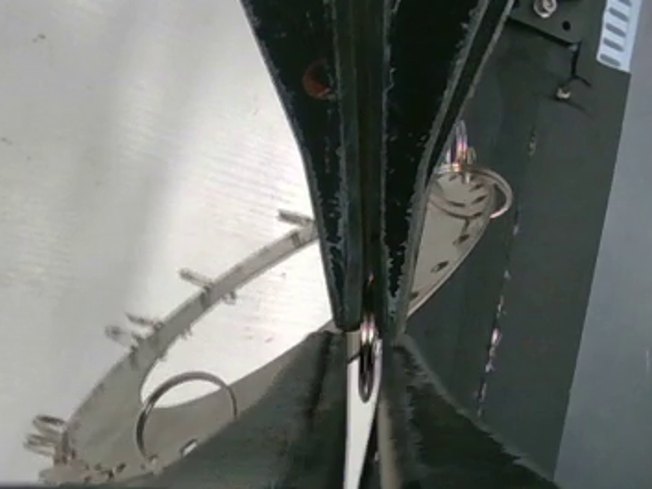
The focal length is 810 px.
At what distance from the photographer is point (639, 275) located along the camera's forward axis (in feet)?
1.719

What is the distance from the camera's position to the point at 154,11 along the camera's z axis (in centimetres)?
40.2

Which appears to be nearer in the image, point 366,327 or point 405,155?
point 405,155

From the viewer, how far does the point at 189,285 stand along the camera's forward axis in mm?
410

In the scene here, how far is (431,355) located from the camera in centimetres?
46.3

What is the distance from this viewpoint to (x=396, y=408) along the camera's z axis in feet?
0.339

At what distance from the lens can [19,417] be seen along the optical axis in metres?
0.380

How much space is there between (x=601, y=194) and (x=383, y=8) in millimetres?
434

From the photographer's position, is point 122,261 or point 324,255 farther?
point 122,261

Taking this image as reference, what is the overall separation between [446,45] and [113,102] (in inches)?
12.21

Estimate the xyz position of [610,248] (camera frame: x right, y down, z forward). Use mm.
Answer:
(186, 3, 514)

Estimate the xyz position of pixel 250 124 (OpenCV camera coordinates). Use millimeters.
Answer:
(-39, -62, 421)

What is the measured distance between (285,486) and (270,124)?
0.358 metres

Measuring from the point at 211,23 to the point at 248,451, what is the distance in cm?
35.4

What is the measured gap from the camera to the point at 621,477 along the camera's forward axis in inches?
20.43

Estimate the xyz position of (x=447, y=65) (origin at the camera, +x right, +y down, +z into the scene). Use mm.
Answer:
(17, -25, 113)

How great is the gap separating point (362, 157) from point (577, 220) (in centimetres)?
40.6

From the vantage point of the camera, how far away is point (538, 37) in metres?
0.488

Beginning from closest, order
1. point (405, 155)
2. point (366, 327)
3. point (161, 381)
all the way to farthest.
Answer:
point (405, 155) → point (366, 327) → point (161, 381)

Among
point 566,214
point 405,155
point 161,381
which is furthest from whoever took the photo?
point 566,214

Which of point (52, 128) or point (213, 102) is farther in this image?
point (213, 102)

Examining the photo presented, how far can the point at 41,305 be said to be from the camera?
383 millimetres

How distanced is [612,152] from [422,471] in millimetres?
473
